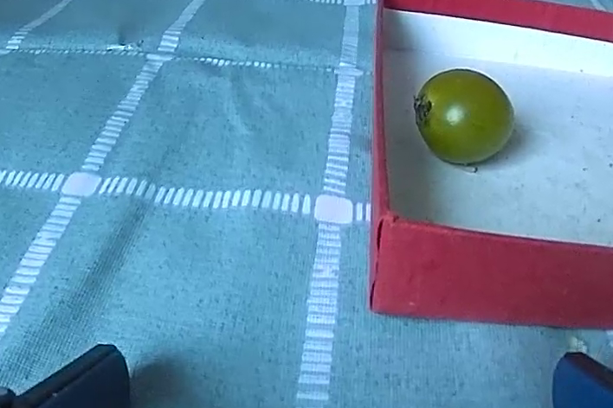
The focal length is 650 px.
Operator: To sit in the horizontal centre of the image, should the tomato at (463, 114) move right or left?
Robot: left
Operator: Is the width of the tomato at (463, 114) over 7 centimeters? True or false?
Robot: false
